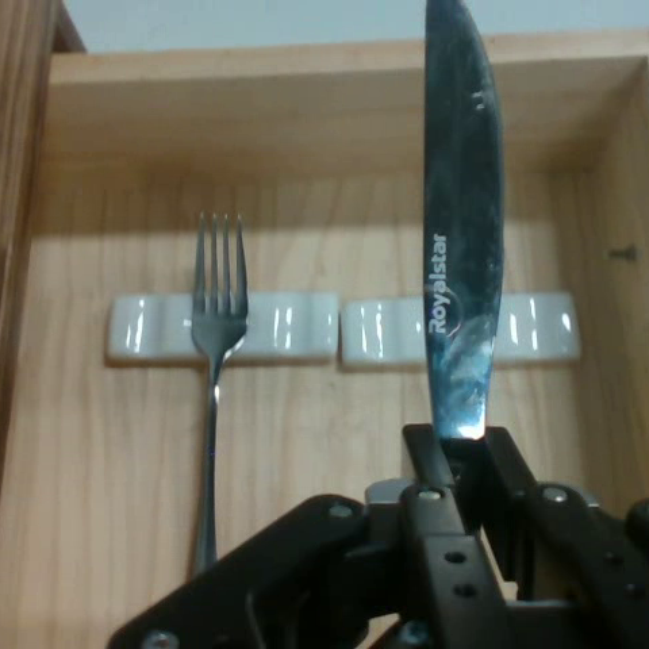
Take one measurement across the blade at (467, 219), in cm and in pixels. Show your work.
Real span ≈ 1.6 cm
Edges: (423, 219), (502, 219)
Span in the image = 502 - 423 = 79 px
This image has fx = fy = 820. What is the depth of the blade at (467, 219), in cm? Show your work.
Depth = focal length × real span / span in the image = 820 × 1.6 / 79 = 16.6 cm
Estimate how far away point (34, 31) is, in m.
0.355
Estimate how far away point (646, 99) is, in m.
0.358
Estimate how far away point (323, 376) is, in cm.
41.0
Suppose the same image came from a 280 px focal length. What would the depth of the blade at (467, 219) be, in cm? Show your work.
Depth = focal length × real span / span in the image = 280 × 1.6 / 79 = 5.7 cm
